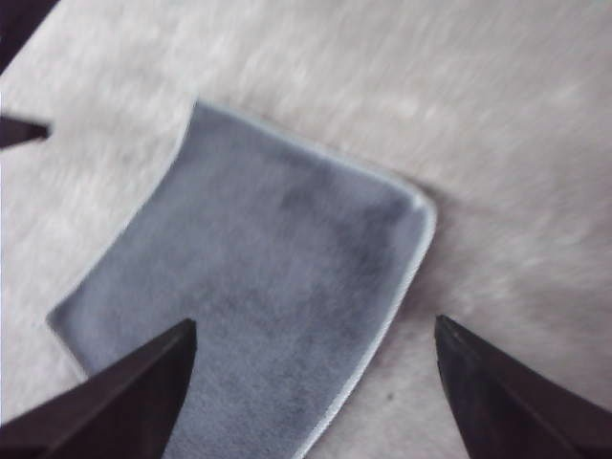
What depth does the camera see the point at [248, 319] at? -> The point at [248, 319] sits 26.7 cm from the camera.
In three-dimensional space, how far apart are the point at [248, 319] and the point at [291, 331]? -> The point at [291, 331] lies at a distance from the point at [248, 319] of about 3.2 cm.
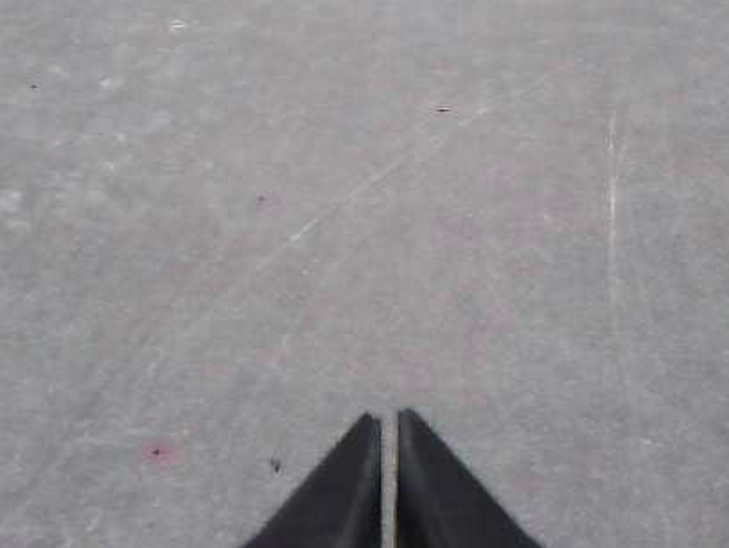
What depth does the camera see the point at [212, 335] at? -> The point at [212, 335] sits 29.7 cm from the camera.
In three-dimensional space, how far apart are the point at [47, 538] and the point at [614, 441]? -> The point at [614, 441] lies at a distance from the point at [47, 538] of about 17.3 cm.
